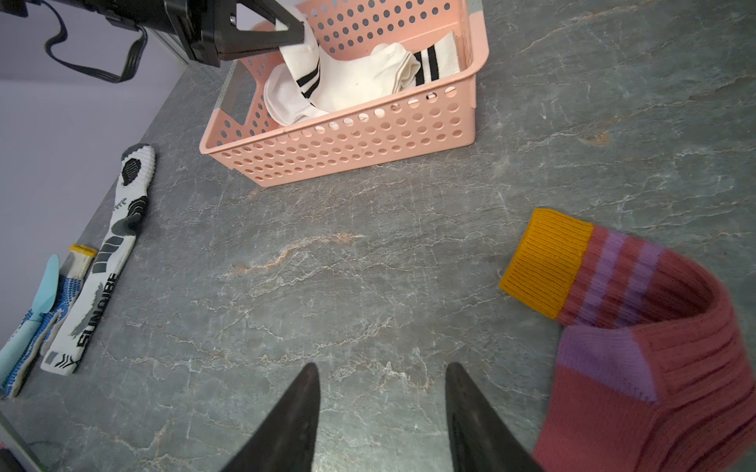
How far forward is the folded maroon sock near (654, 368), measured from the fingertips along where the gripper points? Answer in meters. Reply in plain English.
That'd be 0.037 m.
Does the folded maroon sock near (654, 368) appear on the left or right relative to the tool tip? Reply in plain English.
Confirmed: right.
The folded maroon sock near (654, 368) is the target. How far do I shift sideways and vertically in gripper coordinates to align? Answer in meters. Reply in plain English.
Shift 0.150 m to the right and 0.042 m down.
